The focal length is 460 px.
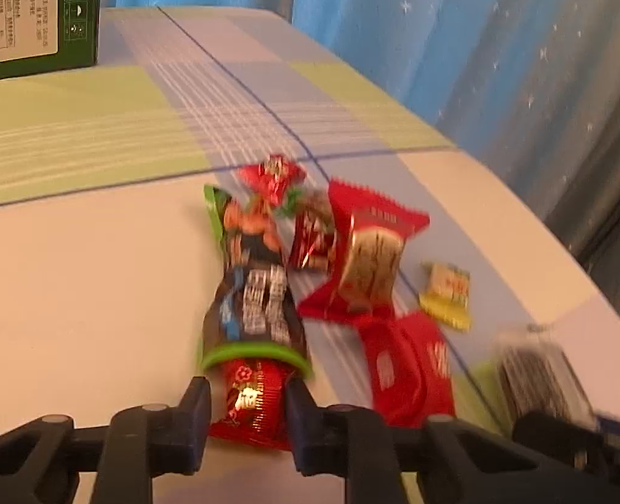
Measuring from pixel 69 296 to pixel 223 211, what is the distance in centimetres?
8.7

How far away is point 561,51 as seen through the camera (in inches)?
31.63

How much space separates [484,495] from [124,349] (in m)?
0.154

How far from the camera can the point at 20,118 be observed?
270 mm

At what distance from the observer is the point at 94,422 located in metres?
0.148

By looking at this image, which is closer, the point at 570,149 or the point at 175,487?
the point at 175,487

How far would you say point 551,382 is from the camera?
0.555 feet

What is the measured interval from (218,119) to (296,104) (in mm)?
79

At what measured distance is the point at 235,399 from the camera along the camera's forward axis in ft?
0.485

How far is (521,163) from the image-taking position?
0.999 meters

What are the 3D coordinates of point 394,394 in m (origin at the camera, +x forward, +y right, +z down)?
(0.180, 0.036, 0.058)

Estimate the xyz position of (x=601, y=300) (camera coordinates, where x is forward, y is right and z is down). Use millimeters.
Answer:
(300, 228, 33)

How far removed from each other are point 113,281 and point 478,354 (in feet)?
0.619

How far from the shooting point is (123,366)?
169 mm

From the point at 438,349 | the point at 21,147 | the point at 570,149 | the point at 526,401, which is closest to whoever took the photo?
the point at 526,401

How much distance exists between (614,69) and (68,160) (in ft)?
3.370

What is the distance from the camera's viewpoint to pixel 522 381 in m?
0.173

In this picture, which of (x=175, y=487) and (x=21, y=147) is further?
(x=21, y=147)

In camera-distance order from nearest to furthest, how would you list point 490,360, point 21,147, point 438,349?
point 438,349, point 490,360, point 21,147

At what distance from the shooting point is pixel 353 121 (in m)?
0.379

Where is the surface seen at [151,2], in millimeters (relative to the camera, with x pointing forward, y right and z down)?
(630, -244, -411)

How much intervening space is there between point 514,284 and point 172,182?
8.89 inches

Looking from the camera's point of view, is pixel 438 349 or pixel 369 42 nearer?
pixel 438 349
